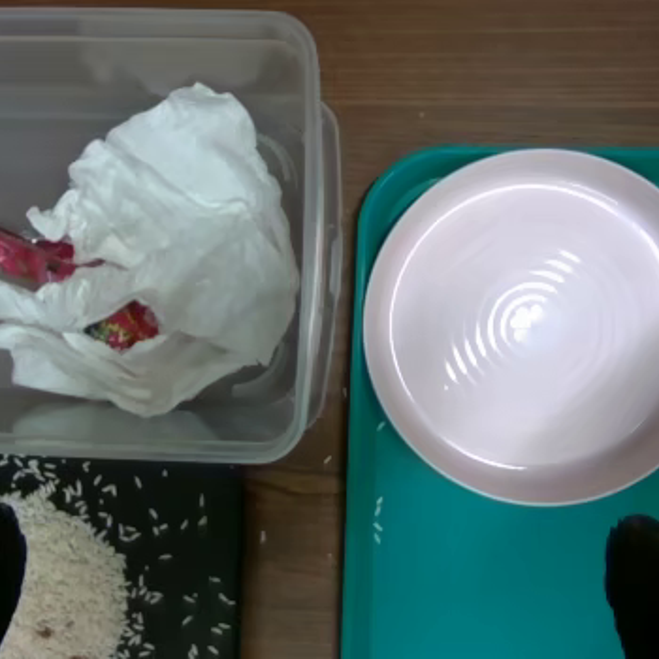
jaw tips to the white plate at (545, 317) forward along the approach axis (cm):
22.9
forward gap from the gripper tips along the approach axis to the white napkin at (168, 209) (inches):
9.7
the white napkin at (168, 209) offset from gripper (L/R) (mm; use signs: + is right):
-79
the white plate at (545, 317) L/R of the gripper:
right
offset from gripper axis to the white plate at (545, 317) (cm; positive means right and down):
(12.4, 7.1)
